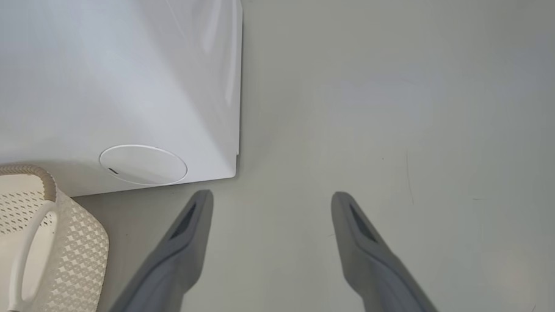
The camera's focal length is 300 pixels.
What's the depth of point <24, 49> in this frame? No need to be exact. The depth is 0.21 m.
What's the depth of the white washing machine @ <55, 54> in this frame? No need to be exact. The depth is 0.22 m.
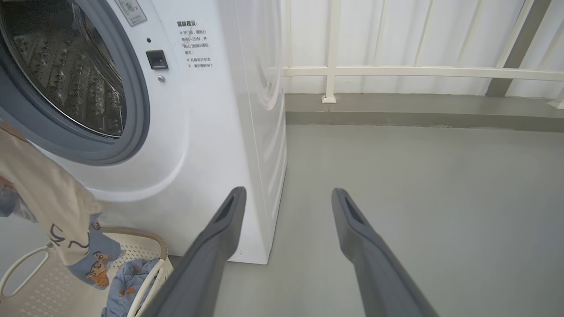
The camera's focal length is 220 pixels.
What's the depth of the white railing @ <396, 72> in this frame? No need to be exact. The depth is 0.93 m.
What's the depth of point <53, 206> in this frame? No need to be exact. The depth is 0.27 m.
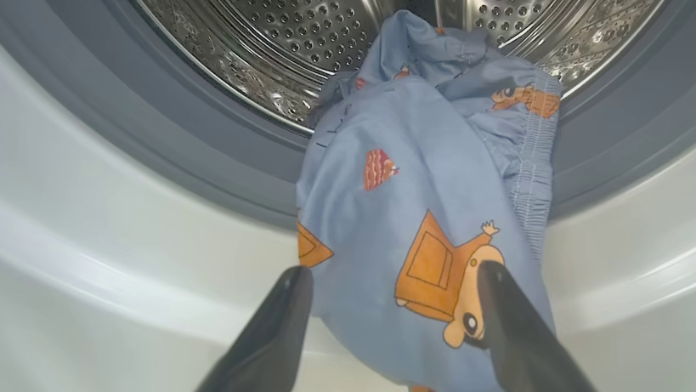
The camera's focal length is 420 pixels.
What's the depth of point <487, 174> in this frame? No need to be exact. The depth is 0.17 m.
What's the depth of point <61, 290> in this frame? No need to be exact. The depth is 0.21 m.
